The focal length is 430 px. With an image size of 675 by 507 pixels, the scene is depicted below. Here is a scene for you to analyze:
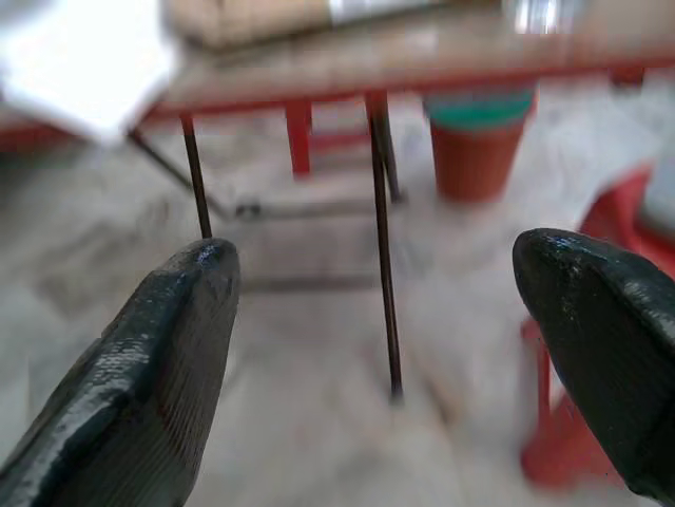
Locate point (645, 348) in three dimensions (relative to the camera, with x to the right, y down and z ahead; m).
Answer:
(0.044, 0.013, 0.061)

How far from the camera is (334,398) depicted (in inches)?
34.87

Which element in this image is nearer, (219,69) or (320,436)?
(219,69)

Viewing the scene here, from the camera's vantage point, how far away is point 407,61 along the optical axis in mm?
237

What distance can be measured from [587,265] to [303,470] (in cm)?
85.2

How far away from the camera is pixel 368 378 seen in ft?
2.96

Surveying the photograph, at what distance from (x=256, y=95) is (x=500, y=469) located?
79.1cm

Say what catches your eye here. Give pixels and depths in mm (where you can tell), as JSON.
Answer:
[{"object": "table legs", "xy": [382, 211], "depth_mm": 750}, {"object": "orange pot", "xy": [475, 149]}]

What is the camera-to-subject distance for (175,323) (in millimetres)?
64

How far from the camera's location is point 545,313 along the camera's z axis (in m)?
0.09

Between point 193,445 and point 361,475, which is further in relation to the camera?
point 361,475

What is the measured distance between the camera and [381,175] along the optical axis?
2.426 feet

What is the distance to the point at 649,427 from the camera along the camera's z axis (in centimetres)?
6.3

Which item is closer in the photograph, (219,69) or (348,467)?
(219,69)

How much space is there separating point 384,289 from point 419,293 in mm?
235

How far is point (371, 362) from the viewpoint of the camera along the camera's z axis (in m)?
0.92

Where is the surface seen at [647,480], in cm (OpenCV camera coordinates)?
(4.6, 3.3, 6.5)

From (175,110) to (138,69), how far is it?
45mm
